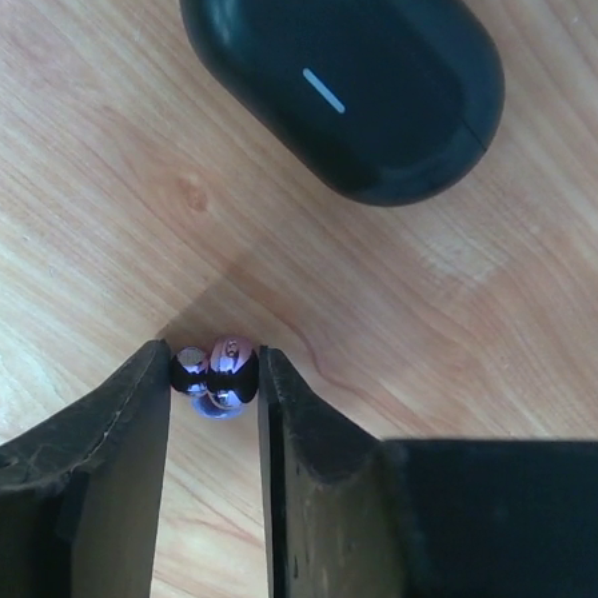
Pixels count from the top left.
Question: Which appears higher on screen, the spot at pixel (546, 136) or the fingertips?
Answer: In the frame, the spot at pixel (546, 136) appears higher than the fingertips.

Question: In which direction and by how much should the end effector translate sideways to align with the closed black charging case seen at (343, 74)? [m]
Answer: 0.024 m right to line up with the closed black charging case seen at (343, 74).

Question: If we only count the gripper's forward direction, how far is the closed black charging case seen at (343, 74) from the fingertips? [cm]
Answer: I'd say 0.8 cm.

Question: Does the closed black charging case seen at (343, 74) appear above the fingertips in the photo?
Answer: Yes.

